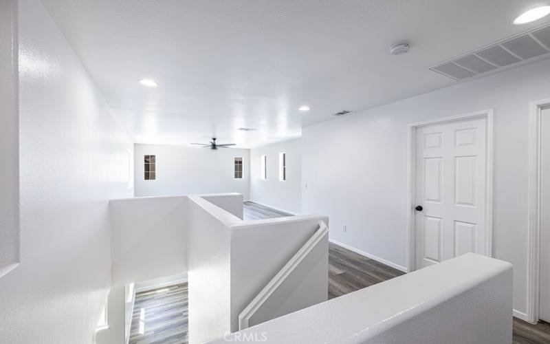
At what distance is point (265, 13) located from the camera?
132cm

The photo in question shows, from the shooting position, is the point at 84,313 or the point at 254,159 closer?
the point at 84,313

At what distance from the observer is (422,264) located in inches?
115

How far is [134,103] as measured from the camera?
3.14m

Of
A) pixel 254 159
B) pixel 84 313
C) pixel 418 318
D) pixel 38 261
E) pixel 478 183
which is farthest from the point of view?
pixel 254 159

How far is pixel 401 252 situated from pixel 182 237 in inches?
134

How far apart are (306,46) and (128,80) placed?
1964mm

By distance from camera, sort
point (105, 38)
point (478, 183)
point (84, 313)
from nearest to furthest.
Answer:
1. point (105, 38)
2. point (84, 313)
3. point (478, 183)

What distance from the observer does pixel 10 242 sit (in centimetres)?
101

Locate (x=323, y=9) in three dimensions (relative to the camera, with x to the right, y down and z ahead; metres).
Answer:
(0.29, -0.98, 1.29)

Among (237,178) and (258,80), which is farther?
(237,178)

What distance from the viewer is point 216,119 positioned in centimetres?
407

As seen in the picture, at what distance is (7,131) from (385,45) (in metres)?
2.37

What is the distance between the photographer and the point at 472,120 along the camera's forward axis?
8.00 feet

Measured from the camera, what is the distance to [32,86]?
114 centimetres

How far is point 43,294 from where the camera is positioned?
124 cm

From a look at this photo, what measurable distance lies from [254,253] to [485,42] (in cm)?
243

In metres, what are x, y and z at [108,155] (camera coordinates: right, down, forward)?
(-2.33, -0.24, 2.98)

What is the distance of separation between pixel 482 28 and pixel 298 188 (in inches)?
217

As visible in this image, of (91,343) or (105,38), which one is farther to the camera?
(91,343)

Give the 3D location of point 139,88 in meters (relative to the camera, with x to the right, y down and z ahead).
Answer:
(-1.63, -1.00, 2.55)

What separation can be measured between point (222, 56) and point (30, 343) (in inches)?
85.0

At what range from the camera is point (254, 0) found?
1221mm
